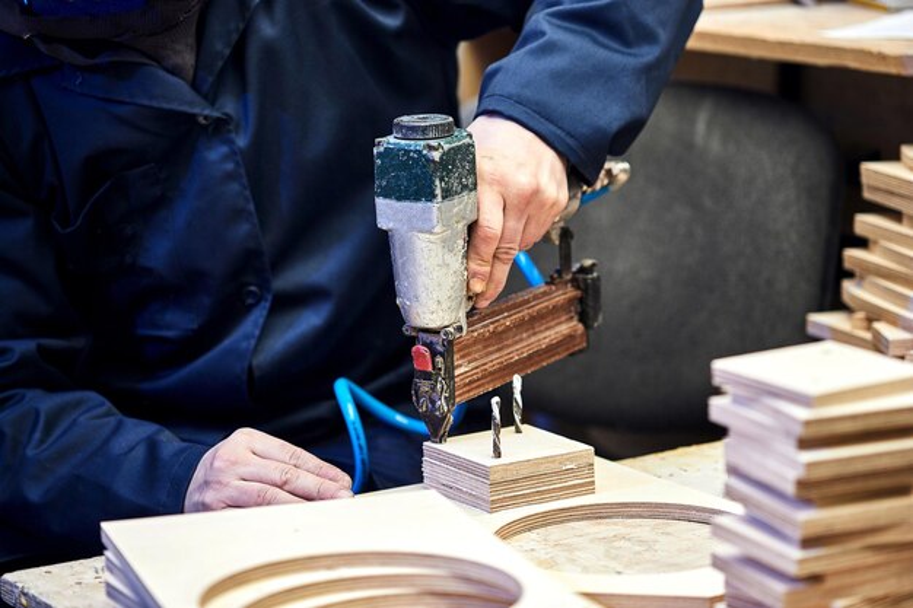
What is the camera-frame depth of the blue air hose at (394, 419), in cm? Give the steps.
Opposite edges: (338, 408), (465, 408)
True size across the line of sight ≈ 9.1 cm
Size in the image = 465 - 338 = 127 px
Focal length ≈ 2460 px
Depth = focal length · true size / size in the image = 2460 · 9.1 / 127 = 176.3 cm
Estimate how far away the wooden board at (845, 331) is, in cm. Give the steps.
Opposite edges: (805, 319), (871, 334)
True size across the line of sight ≈ 5.1 cm
Size in the image = √((871 - 805)² + (334 - 319)²) = 68 px
Depth = focal length · true size / size in the image = 2460 · 5.1 / 68 = 184.5 cm
